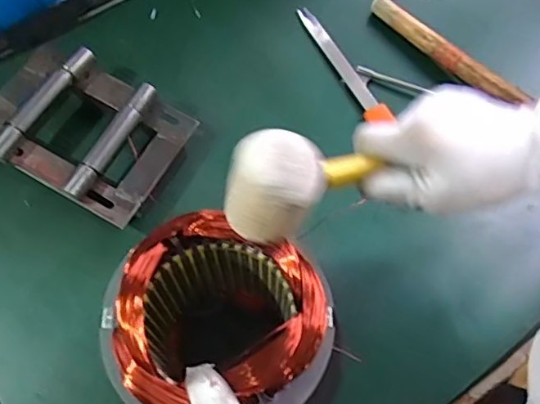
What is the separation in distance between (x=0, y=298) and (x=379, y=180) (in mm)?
390

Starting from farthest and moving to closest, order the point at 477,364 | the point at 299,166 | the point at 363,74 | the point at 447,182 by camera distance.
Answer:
the point at 363,74 > the point at 477,364 > the point at 447,182 > the point at 299,166

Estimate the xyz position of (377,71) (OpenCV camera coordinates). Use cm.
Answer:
(12.2, -14.7, 63.7)

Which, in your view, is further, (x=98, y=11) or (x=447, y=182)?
(x=98, y=11)

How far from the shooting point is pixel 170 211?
583mm

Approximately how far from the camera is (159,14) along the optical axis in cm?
66.7

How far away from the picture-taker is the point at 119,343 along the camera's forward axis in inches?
14.12

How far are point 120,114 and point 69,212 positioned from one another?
0.112 meters

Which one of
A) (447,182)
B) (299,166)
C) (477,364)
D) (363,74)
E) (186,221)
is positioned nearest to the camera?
(299,166)

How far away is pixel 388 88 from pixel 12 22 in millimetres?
428

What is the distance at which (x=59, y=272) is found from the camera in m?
0.548

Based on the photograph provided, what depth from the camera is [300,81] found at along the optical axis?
0.637 meters

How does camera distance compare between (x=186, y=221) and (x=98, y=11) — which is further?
(x=98, y=11)

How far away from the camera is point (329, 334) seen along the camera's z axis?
374 millimetres

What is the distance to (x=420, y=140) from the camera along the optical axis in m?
0.341

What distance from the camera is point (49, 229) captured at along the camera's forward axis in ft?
1.844

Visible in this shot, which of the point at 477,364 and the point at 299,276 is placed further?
the point at 477,364

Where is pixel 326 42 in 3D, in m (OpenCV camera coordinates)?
(0.066, -0.185, 0.654)

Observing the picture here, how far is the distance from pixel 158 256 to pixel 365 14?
436 millimetres

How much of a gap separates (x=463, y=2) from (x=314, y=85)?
240 mm

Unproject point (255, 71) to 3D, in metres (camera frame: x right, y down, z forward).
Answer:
(-0.016, -0.149, 0.648)

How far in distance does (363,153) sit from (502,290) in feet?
0.830

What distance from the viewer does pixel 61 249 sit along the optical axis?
557mm
